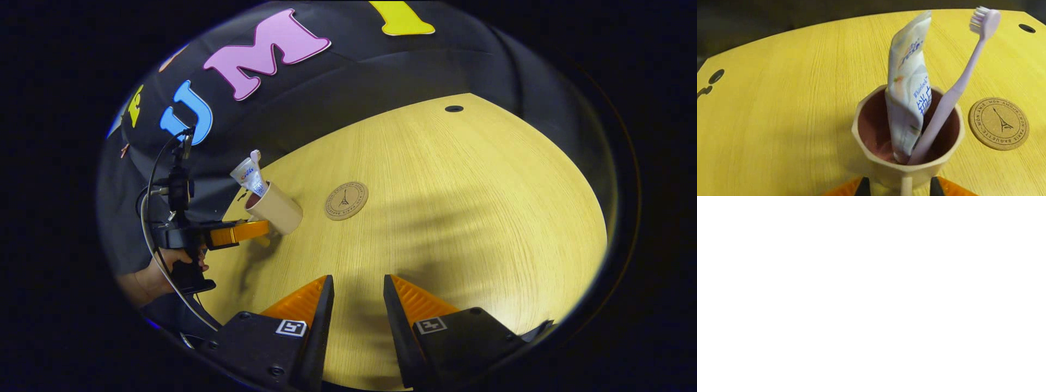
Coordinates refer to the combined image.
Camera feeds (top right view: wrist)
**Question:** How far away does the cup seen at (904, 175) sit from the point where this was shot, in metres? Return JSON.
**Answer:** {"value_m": 0.116}

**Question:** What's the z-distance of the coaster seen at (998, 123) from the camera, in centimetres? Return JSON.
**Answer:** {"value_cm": 21.2}

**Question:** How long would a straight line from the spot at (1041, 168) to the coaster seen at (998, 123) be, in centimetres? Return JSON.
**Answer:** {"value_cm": 9.7}

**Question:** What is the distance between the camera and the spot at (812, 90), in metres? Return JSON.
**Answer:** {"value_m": 0.295}

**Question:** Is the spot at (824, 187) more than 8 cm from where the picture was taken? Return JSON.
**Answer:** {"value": true}

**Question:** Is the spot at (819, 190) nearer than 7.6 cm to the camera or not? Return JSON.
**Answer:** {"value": false}

